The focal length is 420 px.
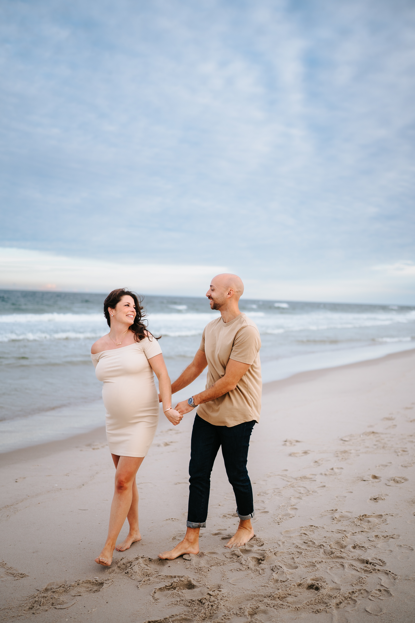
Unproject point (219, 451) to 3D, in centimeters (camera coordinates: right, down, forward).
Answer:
(17, 200, 600)

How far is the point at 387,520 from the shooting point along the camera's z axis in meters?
3.41

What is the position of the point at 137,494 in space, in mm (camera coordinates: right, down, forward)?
(-585, 1538, 3523)

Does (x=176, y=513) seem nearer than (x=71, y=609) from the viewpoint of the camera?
No

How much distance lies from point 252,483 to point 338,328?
77.0 ft

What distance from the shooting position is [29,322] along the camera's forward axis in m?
23.2

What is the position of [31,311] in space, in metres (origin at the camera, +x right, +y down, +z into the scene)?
(-14.31, 0.00, 34.12)

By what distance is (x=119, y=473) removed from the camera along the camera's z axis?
2980mm

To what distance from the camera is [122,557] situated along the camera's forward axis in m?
3.07

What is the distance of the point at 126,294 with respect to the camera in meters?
3.32

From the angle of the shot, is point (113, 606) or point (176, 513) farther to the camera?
point (176, 513)

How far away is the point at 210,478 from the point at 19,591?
1.58 metres

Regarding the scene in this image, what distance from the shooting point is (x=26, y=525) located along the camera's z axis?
11.4 feet

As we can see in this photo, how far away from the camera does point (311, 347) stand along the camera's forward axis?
16.5 m

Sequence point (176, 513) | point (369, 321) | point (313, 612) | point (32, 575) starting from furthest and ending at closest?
point (369, 321), point (176, 513), point (32, 575), point (313, 612)

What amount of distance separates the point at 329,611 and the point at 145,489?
2260 mm

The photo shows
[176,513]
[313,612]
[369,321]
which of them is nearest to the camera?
[313,612]

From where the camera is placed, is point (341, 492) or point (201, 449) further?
point (341, 492)

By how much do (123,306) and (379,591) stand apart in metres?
2.52

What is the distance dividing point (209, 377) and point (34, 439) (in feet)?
11.6

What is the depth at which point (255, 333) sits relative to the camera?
10.1ft

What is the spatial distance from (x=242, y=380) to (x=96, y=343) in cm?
117

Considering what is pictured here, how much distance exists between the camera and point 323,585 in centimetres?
261
